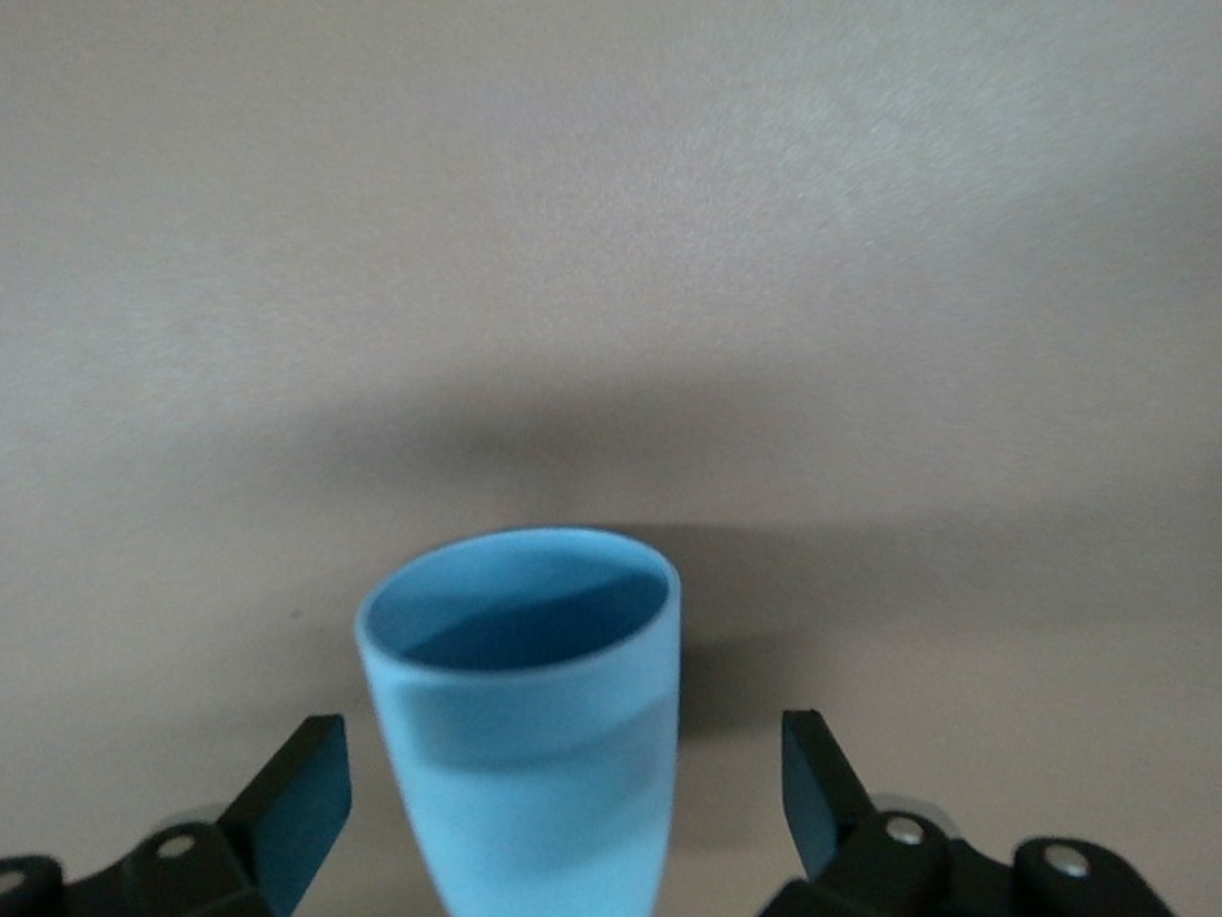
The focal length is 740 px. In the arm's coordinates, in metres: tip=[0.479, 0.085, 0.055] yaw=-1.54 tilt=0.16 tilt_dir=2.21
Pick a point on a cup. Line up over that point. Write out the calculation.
Cup: pixel (520, 650)
Where the gripper would land: (567, 730)
Offset right in the image ≈ -0.021 m
Offset up in the image ≈ -0.002 m
Image right, in the arm's axes = (cos(yaw), sin(yaw)) = (cos(-1.54), sin(-1.54)) = (0.031, -1.000)
Image up, in the arm's axes = (-sin(yaw), cos(yaw)) = (1.000, 0.031)
Move = offset right · image right + offset up · image up = -0.021 · (0.031, -1.000) + (-0.002) · (1.000, 0.031) = (-0.003, 0.021) m
Target = tip + move = (0.479, 0.085) + (-0.003, 0.021) = (0.476, 0.106) m
Distance to move = √((-0.003)² + 0.021²) = 0.021 m
Lined up before the move (within 0.02 m)? 0.021 ≥ 0.02, so no
